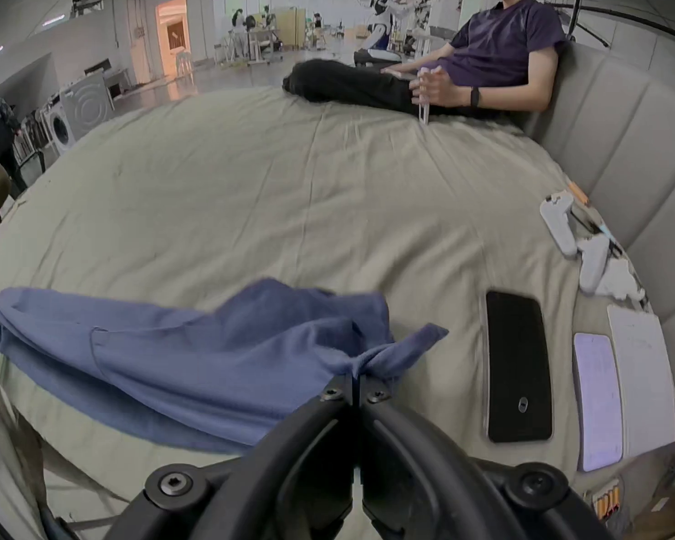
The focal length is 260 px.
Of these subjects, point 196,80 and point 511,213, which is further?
point 196,80

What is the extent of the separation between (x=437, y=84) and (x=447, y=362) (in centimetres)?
63.4

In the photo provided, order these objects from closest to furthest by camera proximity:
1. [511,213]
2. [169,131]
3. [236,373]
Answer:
[236,373] → [511,213] → [169,131]

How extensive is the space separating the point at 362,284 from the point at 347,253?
44 mm

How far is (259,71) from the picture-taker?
11.475ft

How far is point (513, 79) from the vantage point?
0.47 metres

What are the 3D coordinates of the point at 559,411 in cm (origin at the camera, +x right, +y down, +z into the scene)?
(21.2, 14.0, 16.2)

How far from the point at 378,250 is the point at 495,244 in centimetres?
16.1

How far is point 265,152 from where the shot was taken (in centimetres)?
43.5

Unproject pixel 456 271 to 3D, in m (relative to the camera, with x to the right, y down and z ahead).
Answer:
(0.134, 0.002, 0.271)

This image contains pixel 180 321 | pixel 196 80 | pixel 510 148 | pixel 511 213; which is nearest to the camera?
pixel 180 321

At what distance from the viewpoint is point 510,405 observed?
17.3 centimetres

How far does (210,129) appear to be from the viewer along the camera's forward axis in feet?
1.75

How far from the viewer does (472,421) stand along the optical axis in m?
0.17

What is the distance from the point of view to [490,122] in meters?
0.59

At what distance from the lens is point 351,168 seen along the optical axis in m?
0.40

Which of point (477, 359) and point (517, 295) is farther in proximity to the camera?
point (517, 295)

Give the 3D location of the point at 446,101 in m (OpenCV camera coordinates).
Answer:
(0.270, -0.431, 0.529)

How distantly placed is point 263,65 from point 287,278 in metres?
5.46

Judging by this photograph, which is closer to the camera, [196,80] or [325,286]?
[325,286]

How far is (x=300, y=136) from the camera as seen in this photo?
478 millimetres

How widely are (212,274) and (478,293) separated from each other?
0.29 metres

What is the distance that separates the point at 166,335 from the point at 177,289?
0.06 metres
